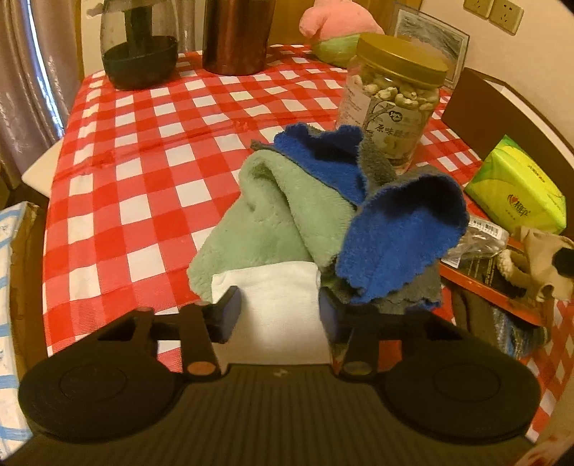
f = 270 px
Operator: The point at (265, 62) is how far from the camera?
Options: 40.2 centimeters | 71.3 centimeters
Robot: 40.2 centimeters
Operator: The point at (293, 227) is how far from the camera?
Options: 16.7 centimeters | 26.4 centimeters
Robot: 16.7 centimeters
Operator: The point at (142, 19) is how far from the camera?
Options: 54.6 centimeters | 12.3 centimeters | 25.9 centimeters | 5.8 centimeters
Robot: 25.9 centimeters
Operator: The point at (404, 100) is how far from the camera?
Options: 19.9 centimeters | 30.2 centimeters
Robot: 19.9 centimeters
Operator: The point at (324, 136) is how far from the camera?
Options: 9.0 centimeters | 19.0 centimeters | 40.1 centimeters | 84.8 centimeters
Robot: 19.0 centimeters
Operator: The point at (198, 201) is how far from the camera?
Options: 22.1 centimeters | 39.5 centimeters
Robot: 22.1 centimeters
